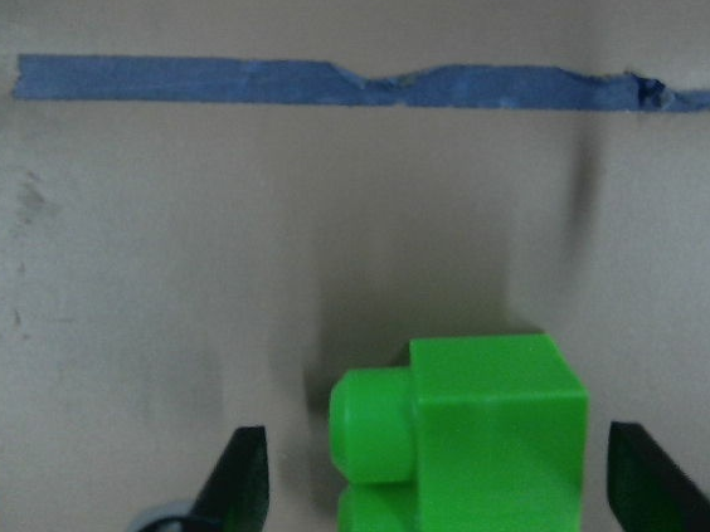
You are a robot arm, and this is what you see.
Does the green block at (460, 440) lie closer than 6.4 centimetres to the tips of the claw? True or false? true
